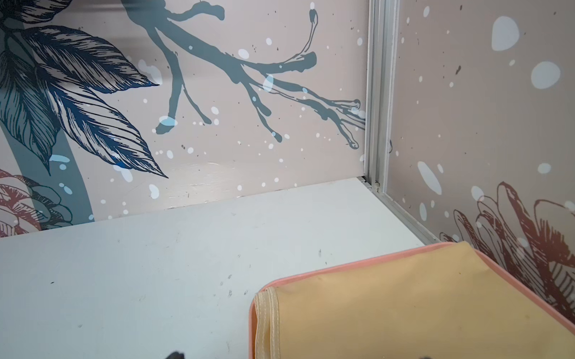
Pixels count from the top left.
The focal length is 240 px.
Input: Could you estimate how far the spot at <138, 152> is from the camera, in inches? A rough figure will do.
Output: about 19 inches
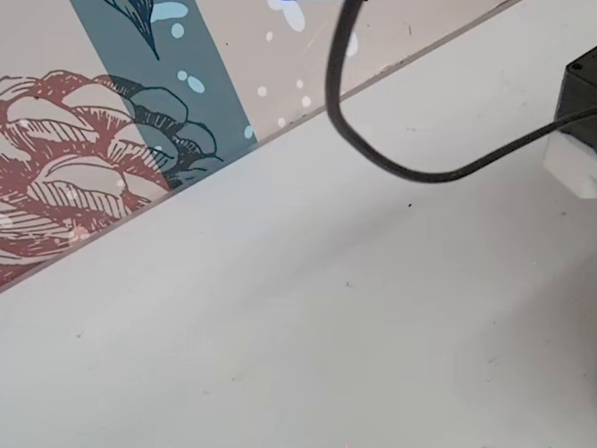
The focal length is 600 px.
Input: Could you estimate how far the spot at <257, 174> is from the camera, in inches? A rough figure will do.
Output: about 20 inches
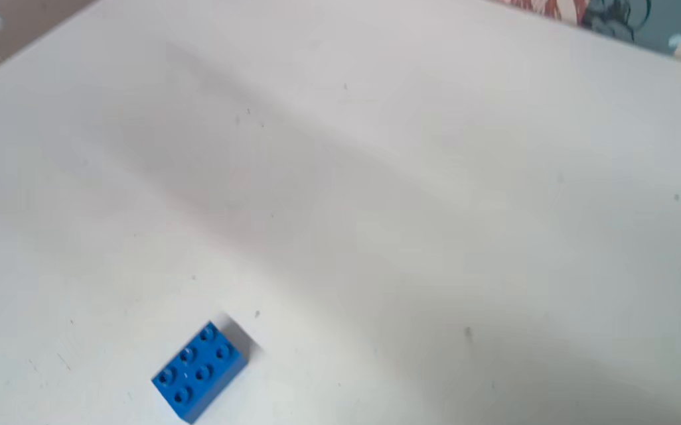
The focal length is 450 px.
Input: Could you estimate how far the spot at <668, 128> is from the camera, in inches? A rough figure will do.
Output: about 15 inches
